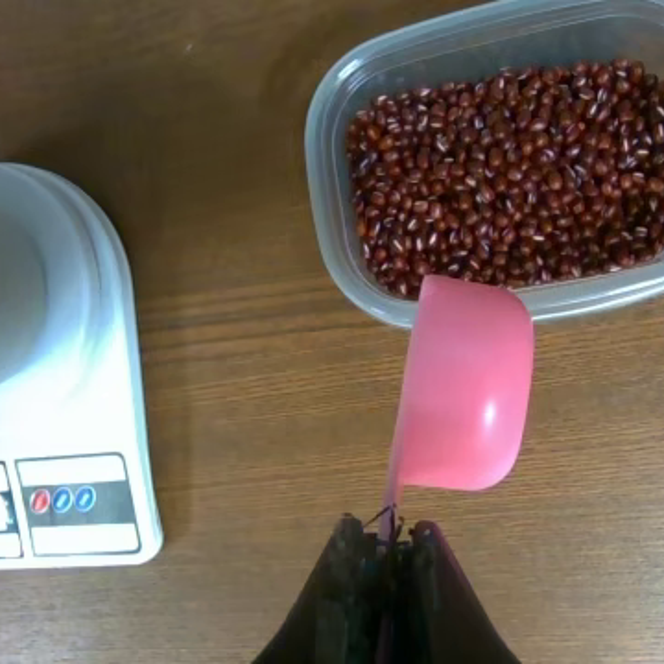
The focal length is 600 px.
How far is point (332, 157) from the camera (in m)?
0.25
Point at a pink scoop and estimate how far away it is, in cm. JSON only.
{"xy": [471, 347], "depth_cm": 10.9}
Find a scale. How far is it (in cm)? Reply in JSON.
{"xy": [24, 460], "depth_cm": 32.4}
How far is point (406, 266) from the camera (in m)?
0.25
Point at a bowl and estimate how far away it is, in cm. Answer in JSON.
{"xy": [517, 34], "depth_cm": 23.3}
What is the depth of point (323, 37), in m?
0.32
